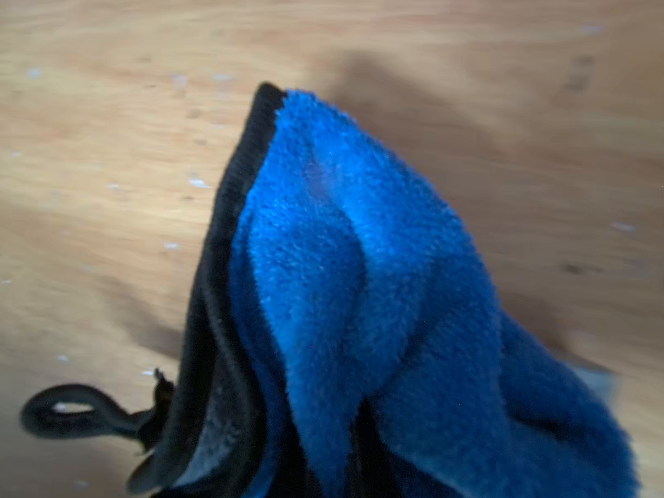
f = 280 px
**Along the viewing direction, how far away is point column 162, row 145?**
12.7 centimetres

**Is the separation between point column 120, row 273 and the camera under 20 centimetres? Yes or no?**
Yes

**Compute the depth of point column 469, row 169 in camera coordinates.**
11.4 centimetres

